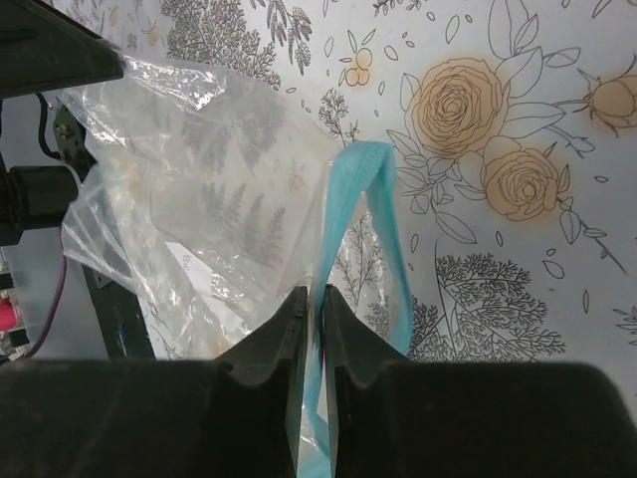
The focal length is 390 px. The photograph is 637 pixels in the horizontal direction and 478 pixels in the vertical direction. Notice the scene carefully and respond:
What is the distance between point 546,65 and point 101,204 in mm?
387

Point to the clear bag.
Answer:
[220, 209]

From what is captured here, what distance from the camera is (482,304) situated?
6.45 inches

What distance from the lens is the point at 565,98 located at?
0.134 metres

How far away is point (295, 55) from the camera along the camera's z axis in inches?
8.16

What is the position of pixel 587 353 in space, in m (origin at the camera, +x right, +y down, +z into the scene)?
(0.098, 0.040, 0.141)

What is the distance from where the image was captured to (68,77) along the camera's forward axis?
18.4 centimetres

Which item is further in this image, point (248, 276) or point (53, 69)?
point (248, 276)

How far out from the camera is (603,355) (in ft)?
0.454

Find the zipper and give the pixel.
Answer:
[343, 190]

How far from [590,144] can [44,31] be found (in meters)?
0.229

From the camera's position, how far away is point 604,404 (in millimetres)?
31

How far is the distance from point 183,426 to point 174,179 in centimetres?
28.6

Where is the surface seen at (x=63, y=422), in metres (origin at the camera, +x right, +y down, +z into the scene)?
(-0.020, 0.014, 0.030)

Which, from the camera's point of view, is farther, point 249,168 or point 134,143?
point 134,143

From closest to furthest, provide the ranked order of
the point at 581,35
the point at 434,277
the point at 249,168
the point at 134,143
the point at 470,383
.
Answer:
the point at 470,383
the point at 581,35
the point at 434,277
the point at 249,168
the point at 134,143

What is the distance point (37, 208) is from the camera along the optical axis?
36.0 cm

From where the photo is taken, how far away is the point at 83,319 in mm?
489

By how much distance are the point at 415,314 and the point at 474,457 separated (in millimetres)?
160
